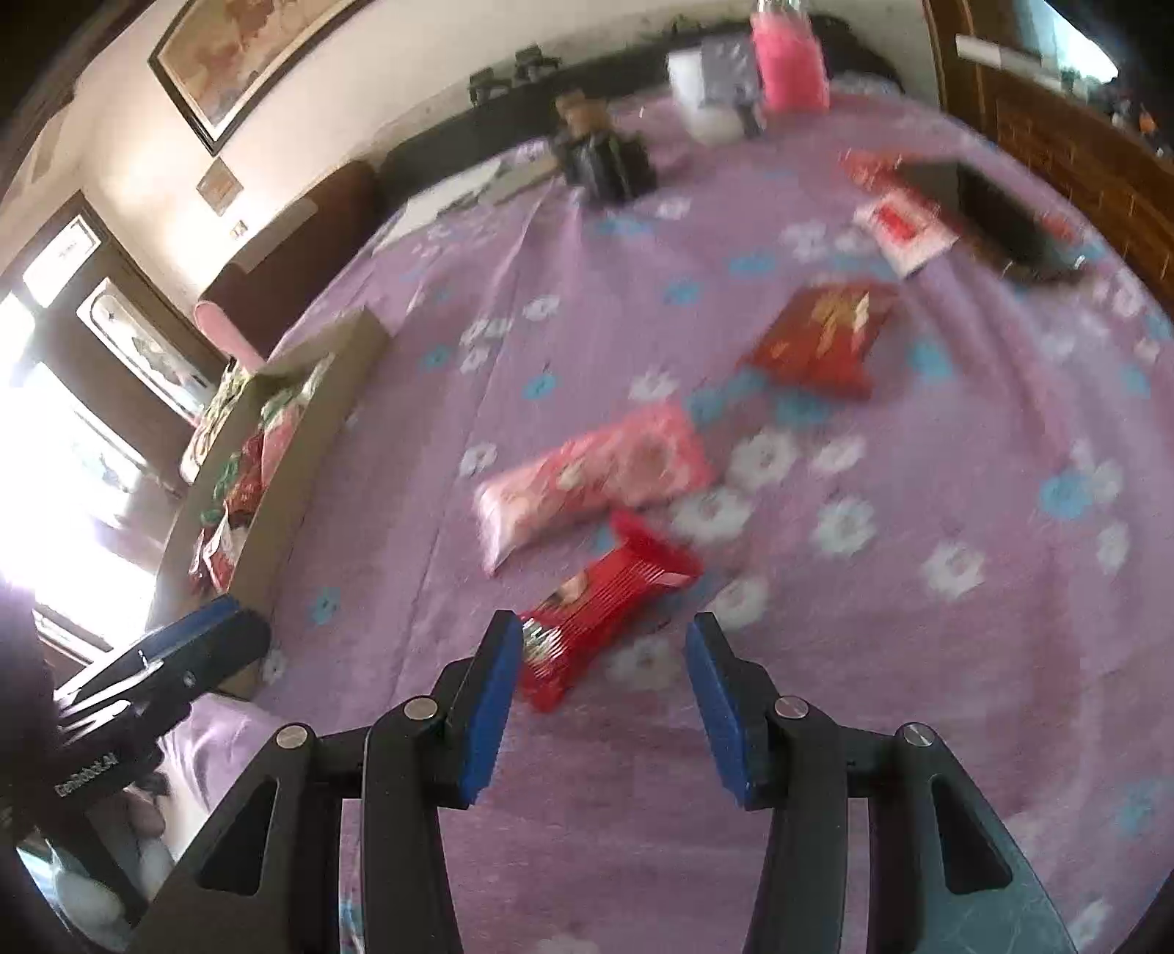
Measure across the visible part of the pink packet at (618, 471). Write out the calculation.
True span ≈ 9.2 cm
Endpoints: (480, 527), (698, 439)
Span in pixels = sqrt((698 - 480)^2 + (527 - 439)^2) = 235 px
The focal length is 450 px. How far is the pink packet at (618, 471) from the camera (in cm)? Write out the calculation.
Depth = focal length * true span / span in pixels = 450 * 9.2 / 235 = 17.6 cm
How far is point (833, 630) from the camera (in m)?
0.119
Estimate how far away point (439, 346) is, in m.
0.285
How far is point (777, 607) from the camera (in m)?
0.129
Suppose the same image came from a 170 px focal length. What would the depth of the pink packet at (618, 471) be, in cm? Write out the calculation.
Depth = focal length * true span / span in pixels = 170 * 9.2 / 235 = 6.7 cm
